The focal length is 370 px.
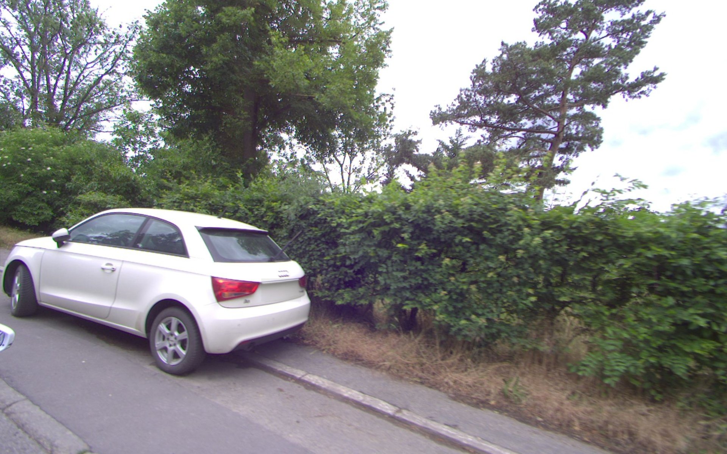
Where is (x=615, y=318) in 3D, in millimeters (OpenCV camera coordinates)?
(2415, 754, 3606)

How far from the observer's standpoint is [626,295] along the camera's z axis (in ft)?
12.8

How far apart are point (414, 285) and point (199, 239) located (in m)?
2.31

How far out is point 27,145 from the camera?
10.7 meters

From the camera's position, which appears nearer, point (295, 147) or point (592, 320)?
point (592, 320)

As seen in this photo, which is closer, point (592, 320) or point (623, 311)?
point (592, 320)

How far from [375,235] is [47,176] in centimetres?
1090

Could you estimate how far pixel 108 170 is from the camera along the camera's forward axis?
1103 cm

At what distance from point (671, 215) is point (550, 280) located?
3.88ft

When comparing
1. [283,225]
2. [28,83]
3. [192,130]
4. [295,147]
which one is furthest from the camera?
[28,83]

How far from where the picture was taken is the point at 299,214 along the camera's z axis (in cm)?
523

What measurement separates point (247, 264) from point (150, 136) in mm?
16210

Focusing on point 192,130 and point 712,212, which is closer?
point 712,212

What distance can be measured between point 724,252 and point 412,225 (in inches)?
105

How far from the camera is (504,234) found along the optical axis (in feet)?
12.5

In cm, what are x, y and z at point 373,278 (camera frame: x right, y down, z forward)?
(11, 54, 508)

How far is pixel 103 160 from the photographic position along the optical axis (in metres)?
11.9

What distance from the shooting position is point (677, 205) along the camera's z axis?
3.61 metres

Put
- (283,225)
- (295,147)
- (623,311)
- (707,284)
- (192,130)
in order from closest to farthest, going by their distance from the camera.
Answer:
(707,284), (623,311), (283,225), (192,130), (295,147)

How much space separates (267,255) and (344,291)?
3.39 feet

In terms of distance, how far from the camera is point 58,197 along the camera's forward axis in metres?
11.3

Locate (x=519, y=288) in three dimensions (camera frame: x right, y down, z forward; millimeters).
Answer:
(1528, 489, 3708)

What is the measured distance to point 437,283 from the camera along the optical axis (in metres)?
4.12
